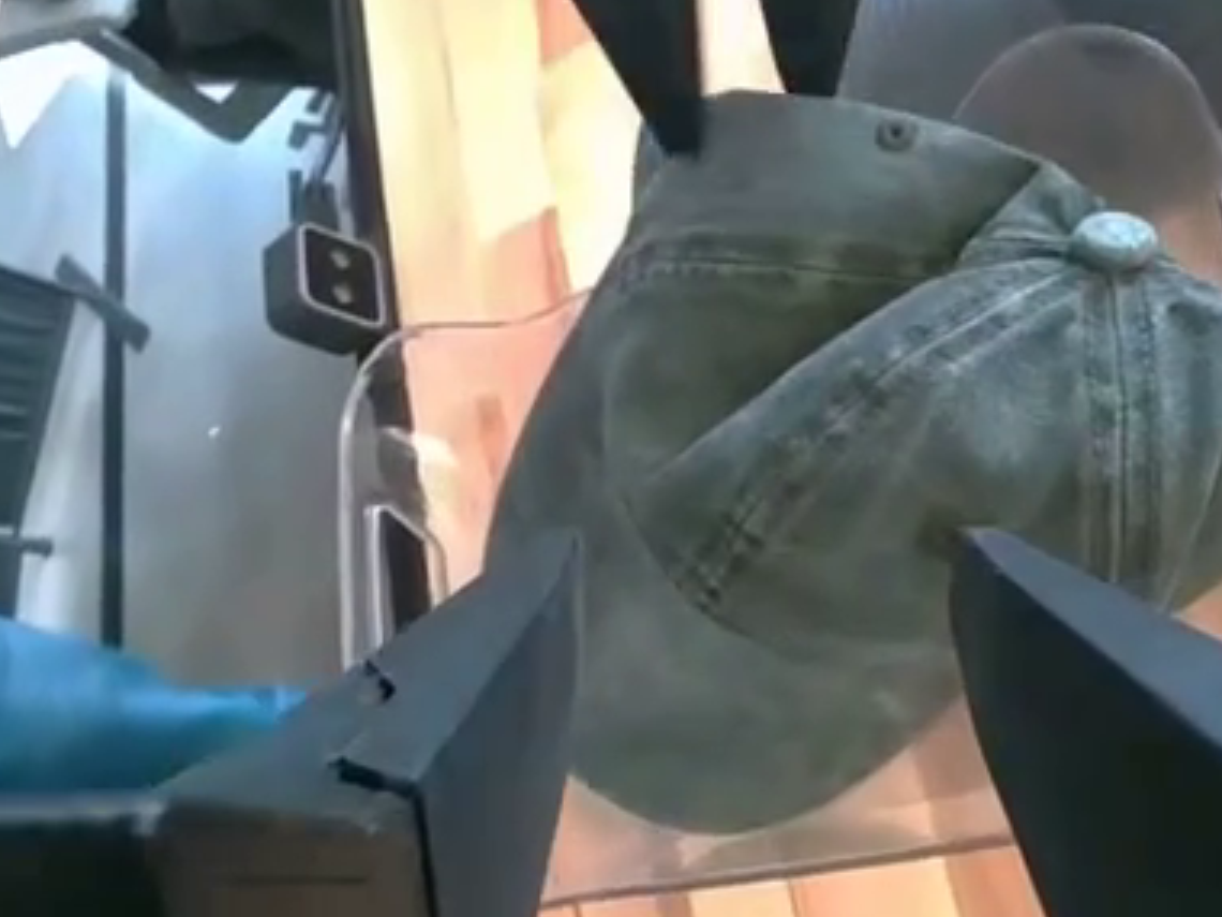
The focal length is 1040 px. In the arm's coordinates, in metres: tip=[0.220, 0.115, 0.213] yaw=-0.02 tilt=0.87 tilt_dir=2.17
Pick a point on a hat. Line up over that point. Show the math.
Hat: at (898, 352)
Going straight down, the gripper lands at: (1173, 660)
Gap right in the image ≈ -0.023 m
Gap up in the image ≈ 0.058 m
Image right, in the arm's axes = (cos(yaw), sin(yaw)) = (cos(-0.02), sin(-0.02)) = (1.000, -0.020)
Image up, in the arm's axes = (-sin(yaw), cos(yaw)) = (0.020, 1.000)
Move = gap right * image right + gap up * image up = -0.023 * (1.000, -0.020) + 0.058 * (0.020, 1.000) = (-0.022, 0.058) m
New position = tip + move = (0.220, 0.115) + (-0.022, 0.058) = (0.198, 0.173) m
Length of the move = sqrt((-0.022)^2 + 0.058^2) = 0.062 m
Lined up to begin with (within 0.02 m)? 0.062 >= 0.02, so no
